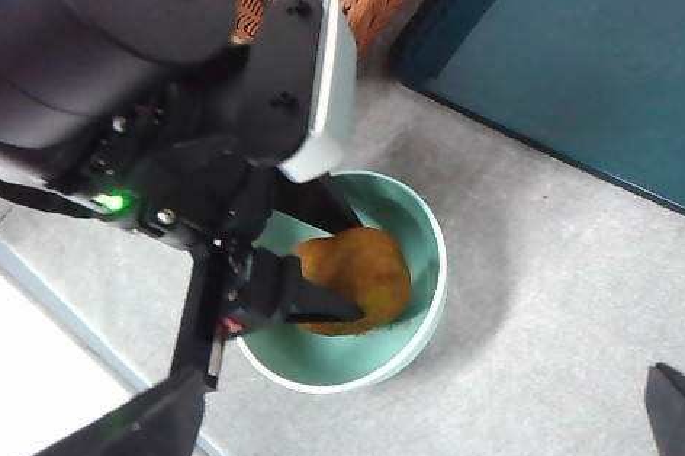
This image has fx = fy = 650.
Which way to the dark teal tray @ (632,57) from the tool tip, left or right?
Right.

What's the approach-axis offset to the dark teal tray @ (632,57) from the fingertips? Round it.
12in.

